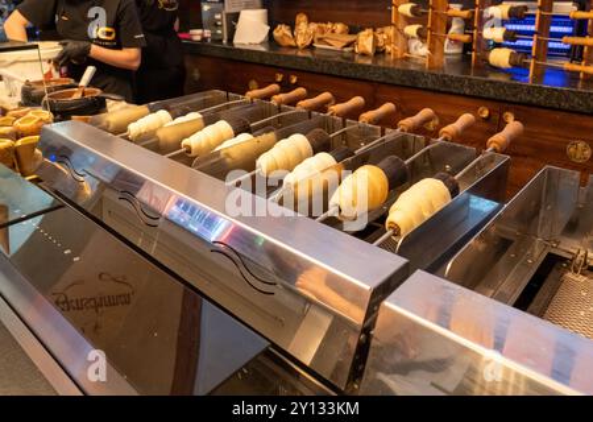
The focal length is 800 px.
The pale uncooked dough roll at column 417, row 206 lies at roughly 1013 mm from the camera.
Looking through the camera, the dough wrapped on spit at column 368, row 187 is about 1052 mm away.
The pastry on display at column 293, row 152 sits 1183 mm from the camera.
